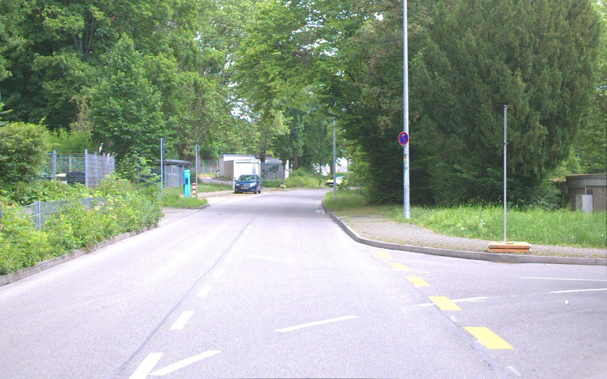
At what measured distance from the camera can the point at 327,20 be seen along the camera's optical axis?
45300 mm

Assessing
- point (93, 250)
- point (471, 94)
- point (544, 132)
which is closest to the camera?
point (93, 250)

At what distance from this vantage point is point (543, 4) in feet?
114

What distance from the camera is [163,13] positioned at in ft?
250

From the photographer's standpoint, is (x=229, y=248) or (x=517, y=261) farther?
(x=229, y=248)

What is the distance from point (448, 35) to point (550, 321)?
83.4 feet

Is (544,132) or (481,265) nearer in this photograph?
(481,265)

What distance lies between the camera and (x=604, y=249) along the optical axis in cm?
2328

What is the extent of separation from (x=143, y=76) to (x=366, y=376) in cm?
4941

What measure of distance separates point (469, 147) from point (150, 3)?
40.8m

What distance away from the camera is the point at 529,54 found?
3389cm

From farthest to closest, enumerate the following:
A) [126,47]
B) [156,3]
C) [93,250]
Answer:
[156,3]
[126,47]
[93,250]

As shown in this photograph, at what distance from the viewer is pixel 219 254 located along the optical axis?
21.8m

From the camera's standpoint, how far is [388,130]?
46.2 metres

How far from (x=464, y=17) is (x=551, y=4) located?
327cm

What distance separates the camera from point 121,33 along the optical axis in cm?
6885

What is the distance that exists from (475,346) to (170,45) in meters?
70.2

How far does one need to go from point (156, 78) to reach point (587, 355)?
61547 mm

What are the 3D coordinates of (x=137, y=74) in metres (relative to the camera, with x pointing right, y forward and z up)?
(-8.66, 57.32, 5.86)

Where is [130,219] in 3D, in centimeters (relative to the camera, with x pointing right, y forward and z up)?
(-411, 2602, -82)

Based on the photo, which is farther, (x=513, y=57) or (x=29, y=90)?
(x=29, y=90)

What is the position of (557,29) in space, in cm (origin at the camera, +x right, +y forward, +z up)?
(797, 3378, 485)

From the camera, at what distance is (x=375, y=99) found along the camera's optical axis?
47615 mm
